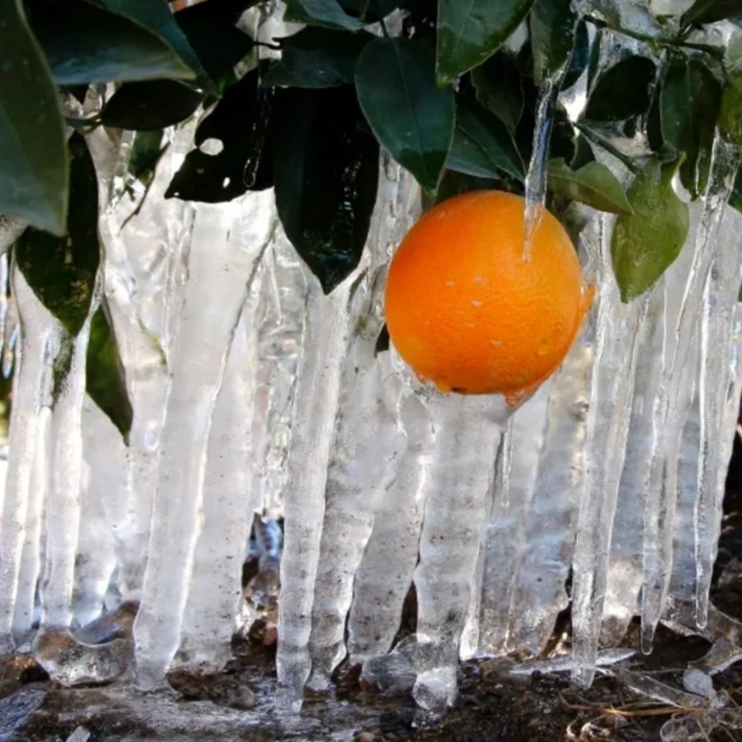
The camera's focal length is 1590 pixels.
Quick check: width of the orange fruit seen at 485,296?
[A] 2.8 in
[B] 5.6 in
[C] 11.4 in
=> A
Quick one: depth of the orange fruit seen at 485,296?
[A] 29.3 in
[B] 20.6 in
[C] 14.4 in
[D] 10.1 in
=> B
